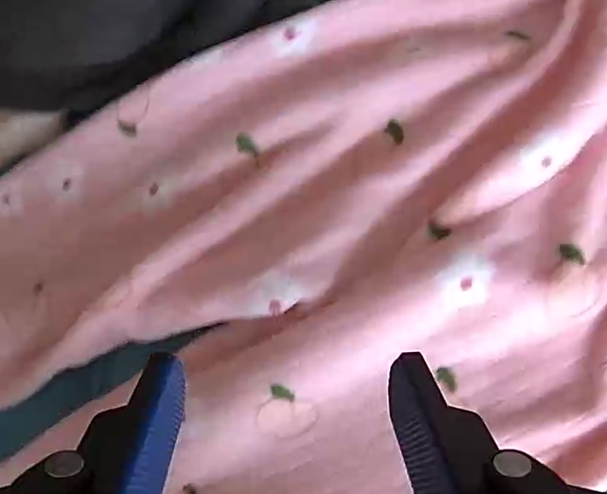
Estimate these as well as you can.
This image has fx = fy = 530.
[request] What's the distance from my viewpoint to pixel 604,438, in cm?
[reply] Pixel 604,438 sits about 27.0 centimeters away.
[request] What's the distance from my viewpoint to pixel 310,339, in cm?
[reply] Pixel 310,339 sits about 29.7 centimeters away.
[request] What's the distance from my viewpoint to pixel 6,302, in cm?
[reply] Pixel 6,302 sits about 33.4 centimeters away.
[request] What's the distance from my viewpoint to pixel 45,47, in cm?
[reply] Pixel 45,47 sits about 28.1 centimeters away.
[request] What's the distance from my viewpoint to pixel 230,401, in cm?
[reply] Pixel 230,401 sits about 30.3 centimeters away.
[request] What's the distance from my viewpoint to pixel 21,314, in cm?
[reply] Pixel 21,314 sits about 33.2 centimeters away.
